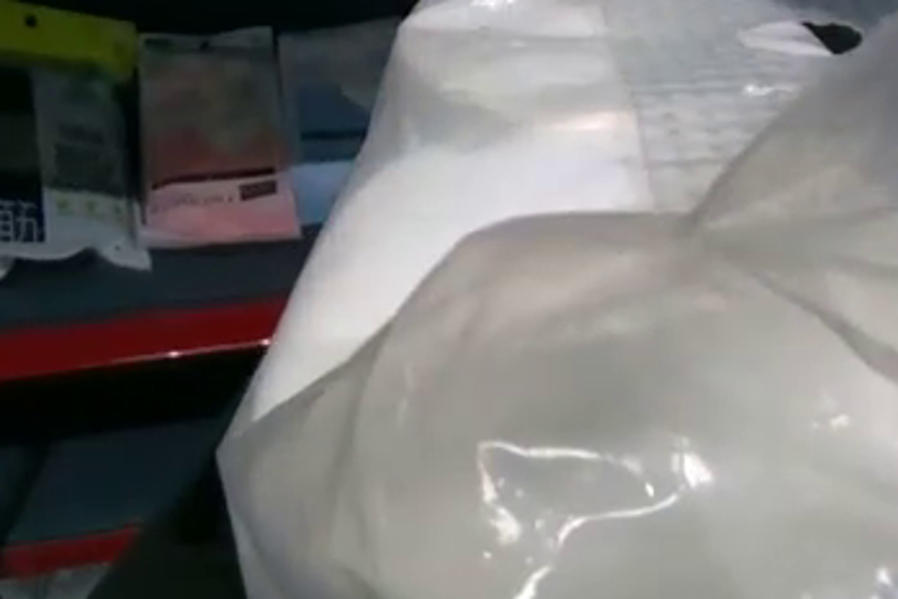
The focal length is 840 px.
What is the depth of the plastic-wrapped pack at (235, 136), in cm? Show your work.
Real span: about 11.2 cm
Edge pixels: (142, 141), (286, 134)
Span in the image = sqrt((286 - 142)^2 + (141 - 134)^2) = 144 px
Distance = focal length * real span / span in the image = 840 * 11.2 / 144 = 65.3 cm
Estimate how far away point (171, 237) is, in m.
0.64
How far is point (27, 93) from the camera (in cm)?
63.9
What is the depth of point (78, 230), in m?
0.62
